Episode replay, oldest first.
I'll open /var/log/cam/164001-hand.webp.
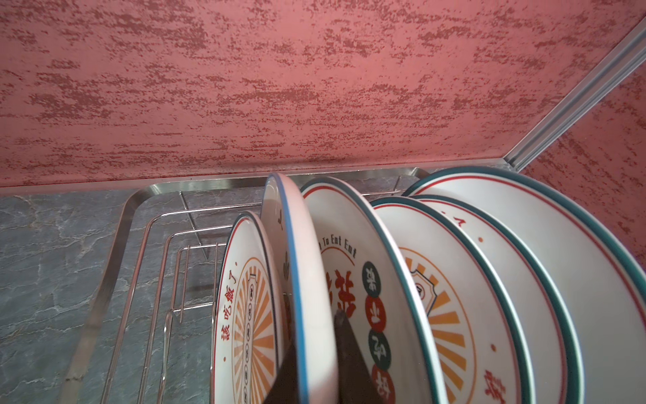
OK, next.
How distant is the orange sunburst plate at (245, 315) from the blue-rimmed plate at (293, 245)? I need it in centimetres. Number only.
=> 13.2
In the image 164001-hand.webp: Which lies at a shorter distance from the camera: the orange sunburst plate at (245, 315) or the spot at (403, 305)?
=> spot at (403, 305)
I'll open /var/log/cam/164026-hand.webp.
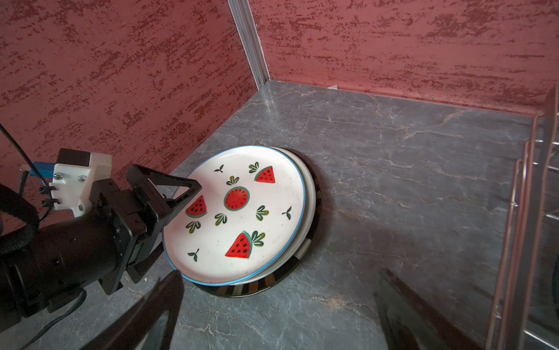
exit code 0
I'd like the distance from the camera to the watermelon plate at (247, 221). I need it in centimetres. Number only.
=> 27.2
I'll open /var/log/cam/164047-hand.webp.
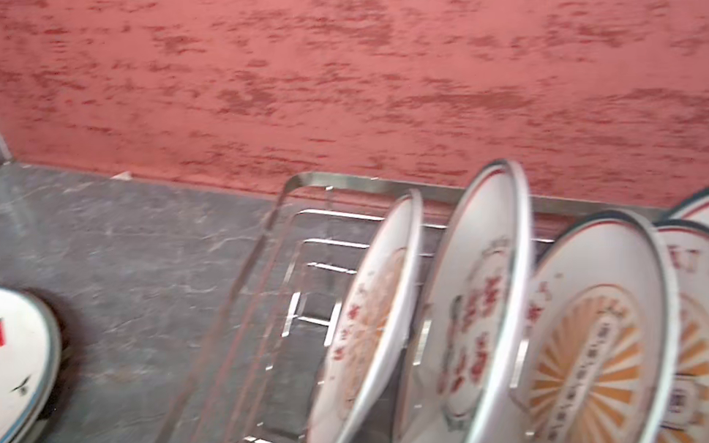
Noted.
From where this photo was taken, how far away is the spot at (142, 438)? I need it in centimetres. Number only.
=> 36.5
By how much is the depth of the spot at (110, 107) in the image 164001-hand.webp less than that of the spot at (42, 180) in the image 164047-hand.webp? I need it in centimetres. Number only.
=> 35.3
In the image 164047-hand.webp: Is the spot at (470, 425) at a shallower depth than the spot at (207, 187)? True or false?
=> true
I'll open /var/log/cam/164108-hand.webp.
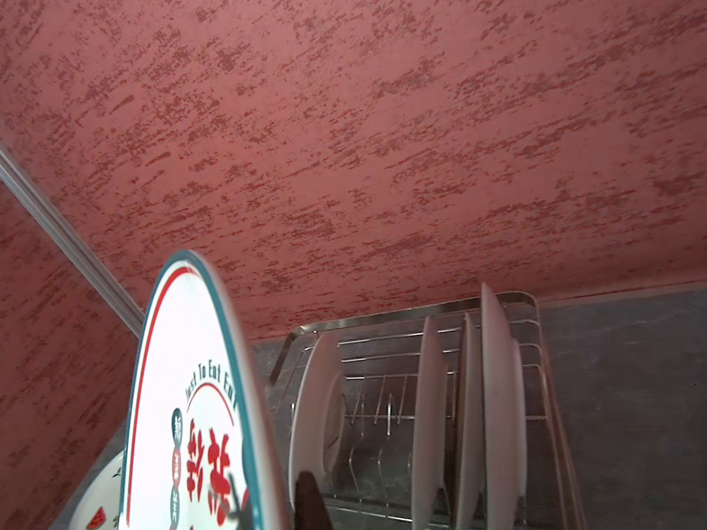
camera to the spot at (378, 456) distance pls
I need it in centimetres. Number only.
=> 47.1
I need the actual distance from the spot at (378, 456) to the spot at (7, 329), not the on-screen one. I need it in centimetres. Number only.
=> 70.8
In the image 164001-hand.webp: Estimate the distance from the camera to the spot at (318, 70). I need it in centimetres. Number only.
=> 27.9
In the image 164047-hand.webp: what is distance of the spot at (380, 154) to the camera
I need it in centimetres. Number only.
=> 55.4
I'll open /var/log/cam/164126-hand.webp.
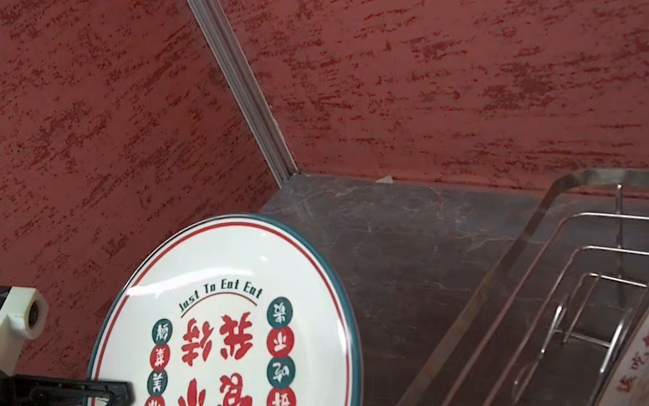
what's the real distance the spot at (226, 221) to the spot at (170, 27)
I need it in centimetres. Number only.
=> 52.0
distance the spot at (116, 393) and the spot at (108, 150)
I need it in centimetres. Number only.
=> 45.9
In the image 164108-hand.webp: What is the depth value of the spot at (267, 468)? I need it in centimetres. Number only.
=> 6.8
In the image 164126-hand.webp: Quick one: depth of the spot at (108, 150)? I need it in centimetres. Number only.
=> 63.0
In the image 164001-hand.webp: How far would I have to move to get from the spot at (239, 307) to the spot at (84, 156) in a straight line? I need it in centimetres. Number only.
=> 30.8
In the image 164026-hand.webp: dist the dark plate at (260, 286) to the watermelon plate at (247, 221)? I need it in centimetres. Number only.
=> 8.0
